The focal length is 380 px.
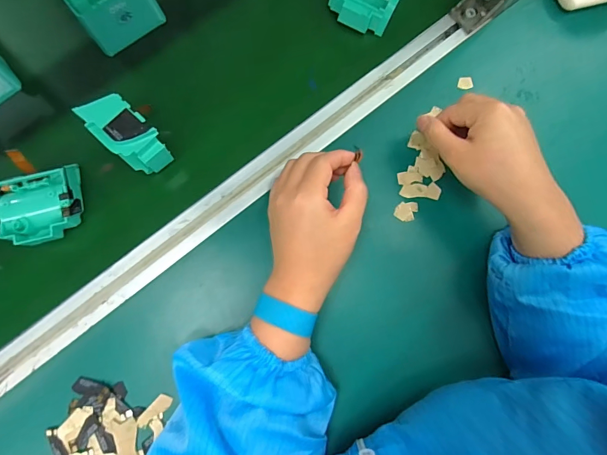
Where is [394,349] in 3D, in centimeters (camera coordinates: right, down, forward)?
(9.1, 12.3, 40.1)

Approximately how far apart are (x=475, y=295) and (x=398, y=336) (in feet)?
0.287

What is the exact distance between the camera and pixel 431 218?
413mm

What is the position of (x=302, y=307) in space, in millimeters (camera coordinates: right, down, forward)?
(-2, 65, 317)

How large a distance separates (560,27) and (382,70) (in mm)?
213

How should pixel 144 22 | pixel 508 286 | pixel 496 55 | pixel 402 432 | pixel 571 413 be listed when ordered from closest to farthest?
pixel 571 413
pixel 402 432
pixel 508 286
pixel 144 22
pixel 496 55

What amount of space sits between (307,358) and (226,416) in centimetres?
7.9

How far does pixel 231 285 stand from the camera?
0.383 m

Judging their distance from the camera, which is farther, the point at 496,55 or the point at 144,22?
the point at 496,55

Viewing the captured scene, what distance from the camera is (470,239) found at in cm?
40.9

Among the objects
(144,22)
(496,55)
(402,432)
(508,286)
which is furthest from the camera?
(496,55)

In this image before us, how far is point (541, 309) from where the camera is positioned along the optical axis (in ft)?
1.102

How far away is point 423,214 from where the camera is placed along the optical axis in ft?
1.358

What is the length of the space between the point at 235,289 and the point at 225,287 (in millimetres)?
10

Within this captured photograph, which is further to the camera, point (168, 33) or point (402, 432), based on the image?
point (168, 33)

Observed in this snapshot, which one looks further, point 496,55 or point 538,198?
point 496,55

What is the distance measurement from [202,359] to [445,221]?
0.276m

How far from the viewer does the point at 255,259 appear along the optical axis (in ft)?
1.268

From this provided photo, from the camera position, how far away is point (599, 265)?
12.19 inches

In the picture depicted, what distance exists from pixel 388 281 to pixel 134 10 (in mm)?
393

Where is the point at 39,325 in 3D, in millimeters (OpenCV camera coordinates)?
(-258, 96, 357)

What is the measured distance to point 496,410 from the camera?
0.276 metres

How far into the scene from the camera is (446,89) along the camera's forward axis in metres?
0.430
